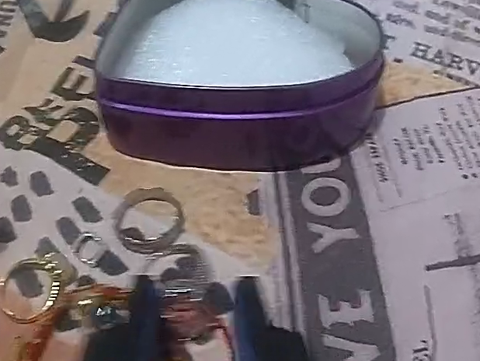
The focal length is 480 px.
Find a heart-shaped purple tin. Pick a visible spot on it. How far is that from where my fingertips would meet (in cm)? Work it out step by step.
Where the fingertips would meet: at (190, 307), depth ≈ 12.9 cm
Heart-shaped purple tin: at (179, 125), depth ≈ 15.0 cm
Forward = object depth - fingertip depth = 15.0 - 12.9 = 2.1 cm
Right of the fingertips ≈ -0.4 cm
Down from the fingertips ≈ -5.2 cm
Distance = √(forward² + right² + down²) = √(2.1² + (-0.4)² + (-5.2)²) = 5.6 cm
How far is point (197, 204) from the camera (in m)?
0.15
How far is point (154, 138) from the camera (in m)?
0.16
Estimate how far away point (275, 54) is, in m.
0.16
